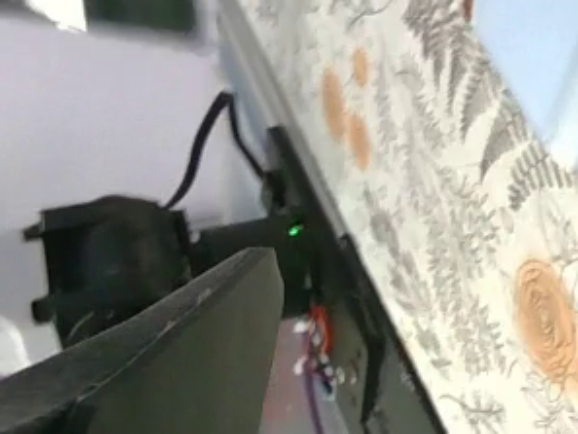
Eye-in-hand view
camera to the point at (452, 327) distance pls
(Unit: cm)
33.8 cm

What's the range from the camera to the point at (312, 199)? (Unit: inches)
20.0 in

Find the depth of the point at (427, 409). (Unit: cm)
38.4 cm

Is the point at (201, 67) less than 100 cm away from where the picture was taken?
Yes

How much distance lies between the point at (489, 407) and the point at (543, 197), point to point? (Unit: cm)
10.4 cm

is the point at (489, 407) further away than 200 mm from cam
Yes

